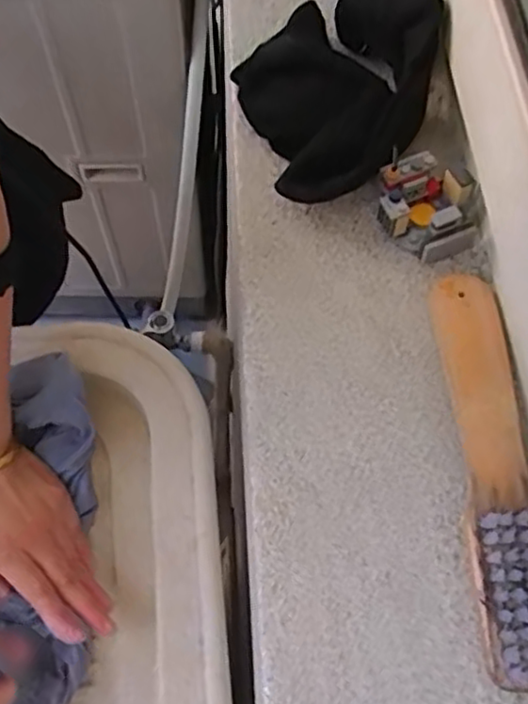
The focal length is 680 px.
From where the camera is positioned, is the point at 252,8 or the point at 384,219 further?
the point at 252,8

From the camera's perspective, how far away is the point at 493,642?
302mm

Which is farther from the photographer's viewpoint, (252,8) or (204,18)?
(204,18)

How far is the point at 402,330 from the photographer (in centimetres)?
38.1

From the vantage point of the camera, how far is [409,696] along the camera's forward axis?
30.2cm

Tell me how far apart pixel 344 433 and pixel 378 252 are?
4.57 inches

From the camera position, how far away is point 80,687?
491 mm

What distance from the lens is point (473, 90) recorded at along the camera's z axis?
0.370 m

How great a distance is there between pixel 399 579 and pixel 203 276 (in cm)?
98.0

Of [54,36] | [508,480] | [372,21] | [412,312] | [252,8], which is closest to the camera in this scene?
[508,480]

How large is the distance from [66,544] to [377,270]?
291 millimetres

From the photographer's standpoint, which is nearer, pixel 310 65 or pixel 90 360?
pixel 310 65

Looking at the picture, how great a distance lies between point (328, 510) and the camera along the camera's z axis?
1.112ft

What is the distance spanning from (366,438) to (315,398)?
0.112ft

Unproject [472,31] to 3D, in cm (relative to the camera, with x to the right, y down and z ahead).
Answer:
(11.2, -17.2, 36.8)

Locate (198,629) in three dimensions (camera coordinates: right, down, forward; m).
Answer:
(-0.043, 0.179, 0.434)

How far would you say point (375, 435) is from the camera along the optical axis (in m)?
0.355

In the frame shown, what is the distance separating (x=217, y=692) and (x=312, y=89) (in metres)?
0.379

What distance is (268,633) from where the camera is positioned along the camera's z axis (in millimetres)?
315

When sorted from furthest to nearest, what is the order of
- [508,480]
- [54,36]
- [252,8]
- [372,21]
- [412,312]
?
[54,36] > [252,8] > [372,21] > [412,312] > [508,480]

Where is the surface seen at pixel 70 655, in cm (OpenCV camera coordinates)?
(-14.1, 22.0, 48.4)

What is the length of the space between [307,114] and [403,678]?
0.320 metres

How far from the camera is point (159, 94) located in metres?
0.810
